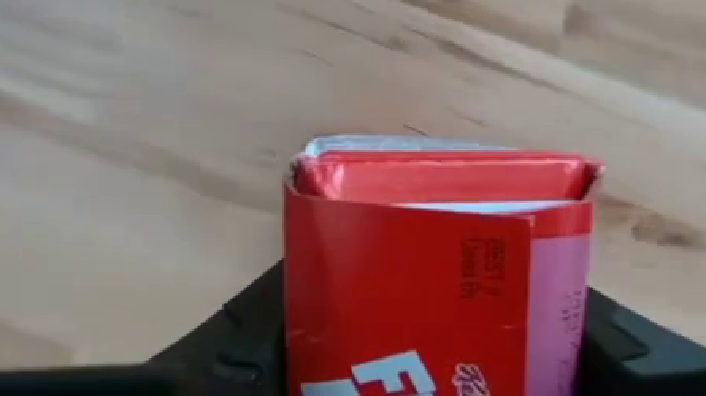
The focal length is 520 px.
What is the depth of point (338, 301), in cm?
6.5
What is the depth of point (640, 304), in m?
0.216
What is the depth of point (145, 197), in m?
0.214
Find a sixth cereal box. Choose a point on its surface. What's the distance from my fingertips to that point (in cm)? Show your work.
Where the fingertips would meet: pixel (410, 266), depth ≈ 10.9 cm
Sixth cereal box: pixel (435, 308), depth ≈ 6.3 cm
Forward = object depth - fingertip depth = 6.3 - 10.9 = -4.6 cm
Right of the fingertips ≈ -0.1 cm
Down from the fingertips ≈ -0.3 cm
Straight-line distance = √(forward² + right² + down²) = √((-4.6)² + (-0.1)² + (-0.3)²) = 4.6 cm
